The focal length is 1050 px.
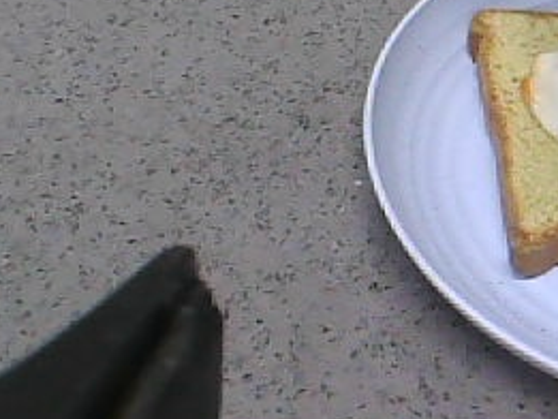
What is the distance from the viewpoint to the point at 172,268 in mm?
111

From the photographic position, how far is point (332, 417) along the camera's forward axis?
1.078 ft

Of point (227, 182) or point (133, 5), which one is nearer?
point (227, 182)

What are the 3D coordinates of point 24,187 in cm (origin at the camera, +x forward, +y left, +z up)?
(40.1, 9.1, 0.9)

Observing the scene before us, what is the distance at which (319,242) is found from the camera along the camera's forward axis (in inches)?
14.66

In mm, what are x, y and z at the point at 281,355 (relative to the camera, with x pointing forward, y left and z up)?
(345, -1, -46)

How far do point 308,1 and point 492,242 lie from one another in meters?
0.155

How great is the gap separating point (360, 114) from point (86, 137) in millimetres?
104

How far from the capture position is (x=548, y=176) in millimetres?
348

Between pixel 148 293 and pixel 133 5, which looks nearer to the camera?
pixel 148 293

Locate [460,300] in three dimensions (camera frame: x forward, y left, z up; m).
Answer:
(0.312, -0.054, -0.027)

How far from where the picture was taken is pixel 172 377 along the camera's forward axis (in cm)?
10.1

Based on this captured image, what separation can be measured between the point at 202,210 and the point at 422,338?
95mm

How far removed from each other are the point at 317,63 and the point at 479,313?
149 millimetres

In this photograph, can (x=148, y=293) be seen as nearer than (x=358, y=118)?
Yes

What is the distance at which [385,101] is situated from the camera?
14.90 inches

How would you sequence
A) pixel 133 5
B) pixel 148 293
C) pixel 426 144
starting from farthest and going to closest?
pixel 133 5
pixel 426 144
pixel 148 293

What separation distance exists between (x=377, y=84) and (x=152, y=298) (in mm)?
281

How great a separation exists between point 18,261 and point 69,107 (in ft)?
0.242

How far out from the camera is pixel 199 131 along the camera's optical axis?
41.2cm

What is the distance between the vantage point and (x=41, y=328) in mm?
360

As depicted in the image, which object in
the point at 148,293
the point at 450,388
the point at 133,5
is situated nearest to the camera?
the point at 148,293

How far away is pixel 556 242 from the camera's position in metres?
0.337
